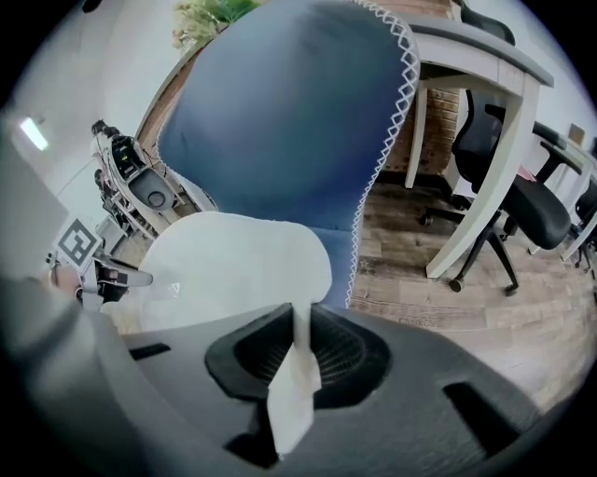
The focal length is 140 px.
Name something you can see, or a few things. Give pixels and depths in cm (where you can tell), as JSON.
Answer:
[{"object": "cushion", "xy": [289, 121], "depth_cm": 13.1}, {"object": "black office chair", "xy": [522, 201]}]

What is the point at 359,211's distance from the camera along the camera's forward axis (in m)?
0.200

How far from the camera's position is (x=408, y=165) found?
817 mm

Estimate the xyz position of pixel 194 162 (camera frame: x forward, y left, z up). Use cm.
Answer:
(24.0, 22.7, 15.6)

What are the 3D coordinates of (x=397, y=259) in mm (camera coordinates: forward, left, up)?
(589, -465, -117)

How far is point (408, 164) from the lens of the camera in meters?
0.814

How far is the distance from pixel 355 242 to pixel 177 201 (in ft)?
9.698

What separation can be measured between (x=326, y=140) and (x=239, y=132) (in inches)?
5.21

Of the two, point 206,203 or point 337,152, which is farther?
point 206,203

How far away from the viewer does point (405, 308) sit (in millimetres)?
448

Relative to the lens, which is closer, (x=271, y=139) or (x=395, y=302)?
(x=271, y=139)

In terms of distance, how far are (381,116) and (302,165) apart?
104 millimetres

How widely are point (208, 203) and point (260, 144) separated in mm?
654

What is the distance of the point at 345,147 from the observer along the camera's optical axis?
5.00 inches

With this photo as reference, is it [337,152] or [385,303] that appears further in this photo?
[385,303]

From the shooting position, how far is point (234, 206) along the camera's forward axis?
308mm

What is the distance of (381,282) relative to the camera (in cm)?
54.7

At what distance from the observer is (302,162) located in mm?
165
